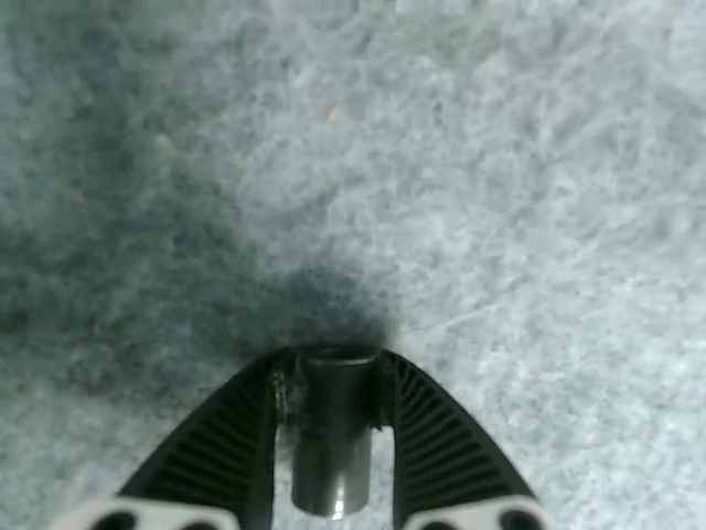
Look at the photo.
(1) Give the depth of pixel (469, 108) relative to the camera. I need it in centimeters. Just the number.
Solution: 10.5
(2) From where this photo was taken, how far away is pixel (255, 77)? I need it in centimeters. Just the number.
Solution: 10.2
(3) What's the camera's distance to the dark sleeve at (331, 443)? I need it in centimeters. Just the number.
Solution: 10.3
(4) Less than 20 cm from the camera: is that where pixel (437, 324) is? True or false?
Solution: true
